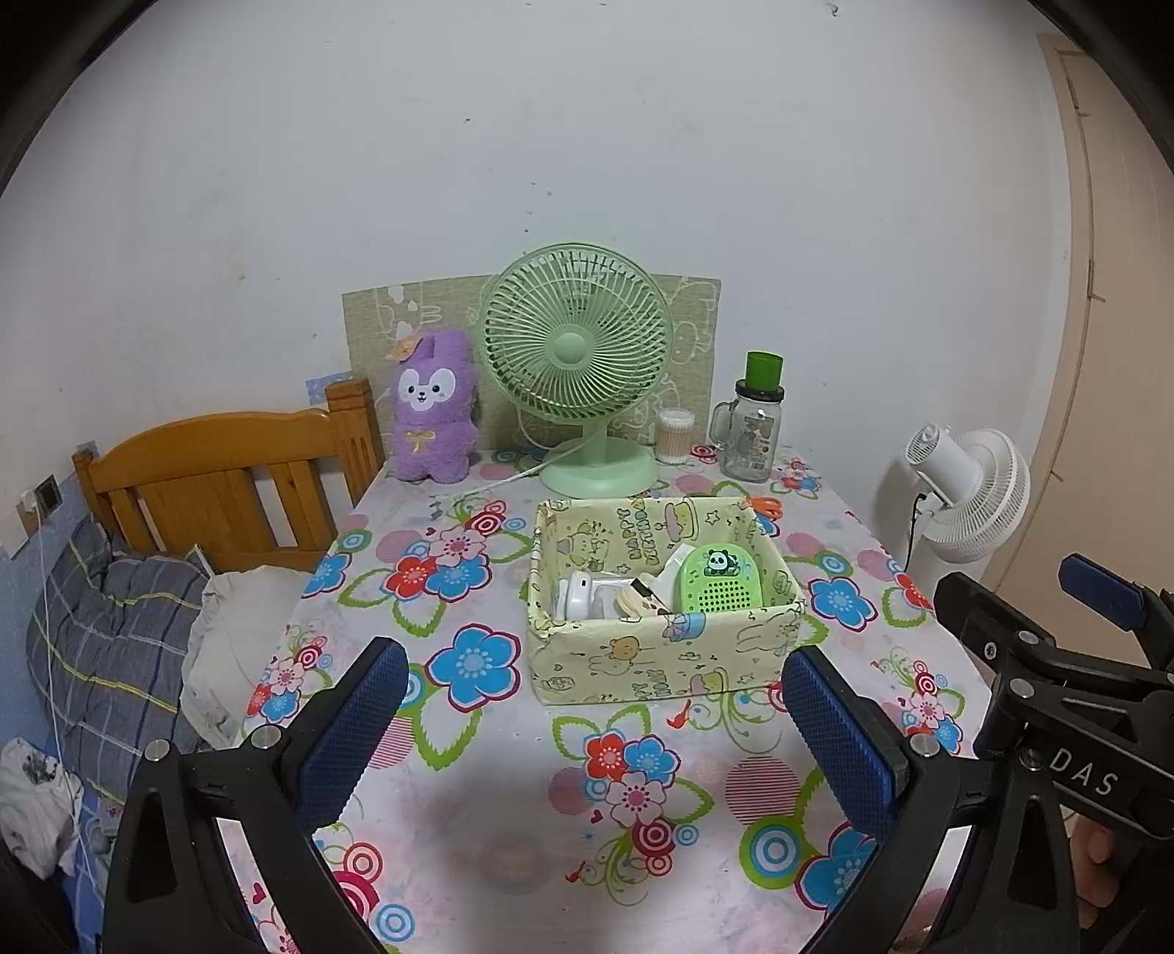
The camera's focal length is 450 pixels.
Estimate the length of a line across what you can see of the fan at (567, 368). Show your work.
Real size ≈ 20.8 cm
Opposite edges: (480, 359), (660, 379)
Size in the image = √((660 - 480)² + (379 - 359)²) = 181 px
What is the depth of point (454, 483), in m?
0.629
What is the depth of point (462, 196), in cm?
51.4
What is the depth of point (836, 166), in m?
0.502
